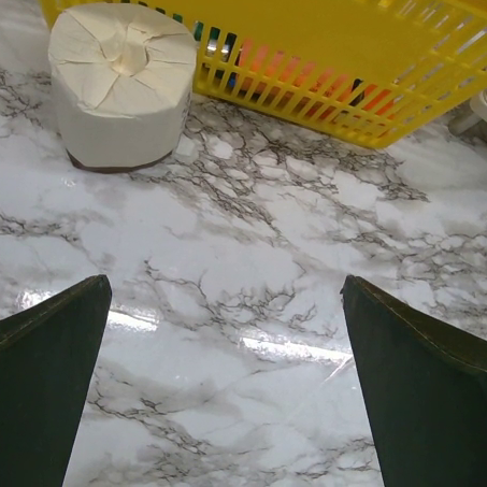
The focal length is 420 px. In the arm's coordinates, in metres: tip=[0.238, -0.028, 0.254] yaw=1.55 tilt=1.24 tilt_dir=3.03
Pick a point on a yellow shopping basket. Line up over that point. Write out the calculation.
Yellow shopping basket: pixel (326, 46)
Spot straight below the gripper: (160, 349)
Gap right in the image ≈ 0.107 m
Gap up in the image ≈ 0.235 m
Image right, in the arm's axes = (cos(yaw), sin(yaw)) = (cos(1.55), sin(1.55)) = (0.021, 1.000)
Image up, in the arm's axes = (-sin(yaw), cos(yaw)) = (-1.000, 0.021)
Move = gap right * image right + gap up * image up = 0.107 * (0.021, 1.000) + 0.235 * (-1.000, 0.021) = (-0.233, 0.112) m
Target = tip + move = (0.238, -0.028) + (-0.233, 0.112) = (0.005, 0.084) m
Distance to move = sqrt((-0.233)^2 + 0.112^2) = 0.259 m
Lined up to begin with (within 0.02 m)? 0.259 >= 0.02, so no
